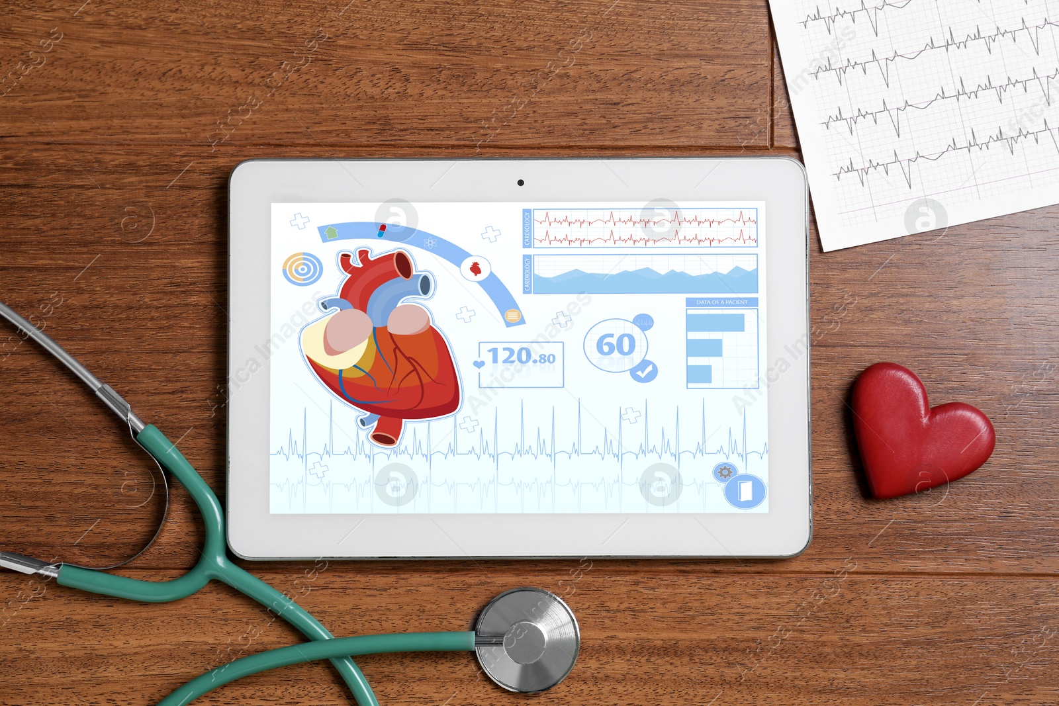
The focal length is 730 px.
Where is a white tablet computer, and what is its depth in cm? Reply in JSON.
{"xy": [519, 356], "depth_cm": 31.9}
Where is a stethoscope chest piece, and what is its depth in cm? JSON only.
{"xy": [527, 640], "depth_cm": 31.8}
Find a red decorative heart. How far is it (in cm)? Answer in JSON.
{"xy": [914, 433], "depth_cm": 31.9}
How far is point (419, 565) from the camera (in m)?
0.325
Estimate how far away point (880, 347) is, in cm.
32.8
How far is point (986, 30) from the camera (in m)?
0.331
